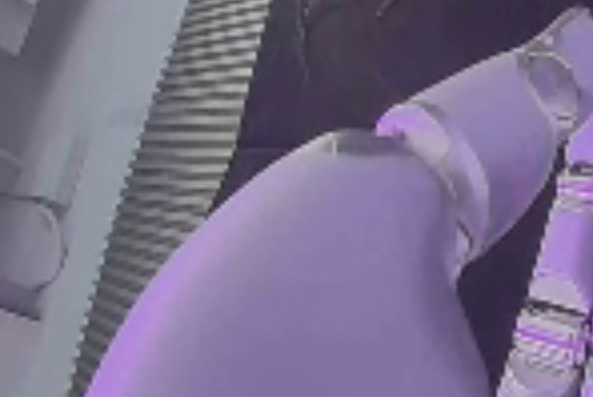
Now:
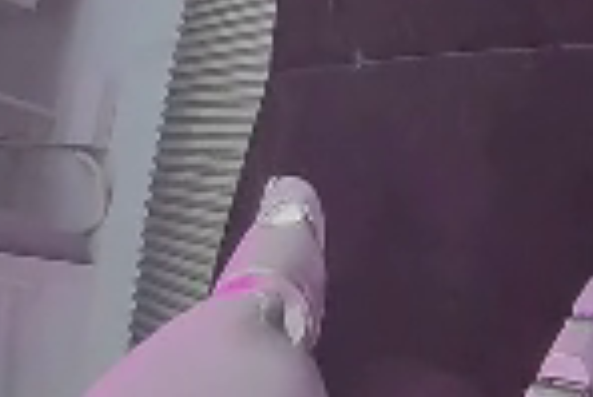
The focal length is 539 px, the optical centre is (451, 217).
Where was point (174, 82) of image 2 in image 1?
[141, 149]
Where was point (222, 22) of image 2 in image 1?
[195, 95]
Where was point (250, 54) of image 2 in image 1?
[218, 131]
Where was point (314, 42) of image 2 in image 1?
[280, 125]
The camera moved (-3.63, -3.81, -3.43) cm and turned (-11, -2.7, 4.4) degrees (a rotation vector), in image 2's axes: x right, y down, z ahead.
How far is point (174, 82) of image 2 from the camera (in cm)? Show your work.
In image 1: (141, 149)
Lens distortion: too large to triangulate
Depth by eye ≈ 129.0 cm
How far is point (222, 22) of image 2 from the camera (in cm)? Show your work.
In image 1: (195, 95)
Lens distortion: too large to triangulate
Depth by eye ≈ 123.3 cm
